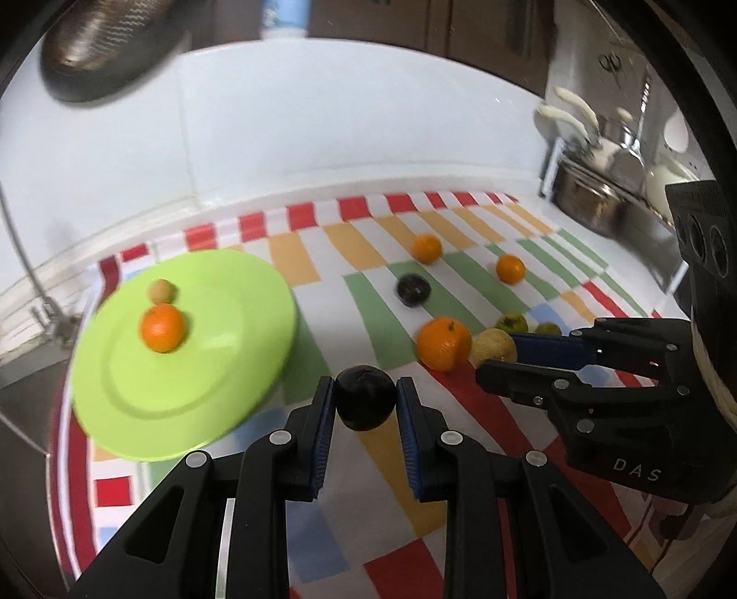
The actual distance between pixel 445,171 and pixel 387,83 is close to 0.18 m.
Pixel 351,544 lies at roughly 0.11 m from the camera.
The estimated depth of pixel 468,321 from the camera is 0.24 m.
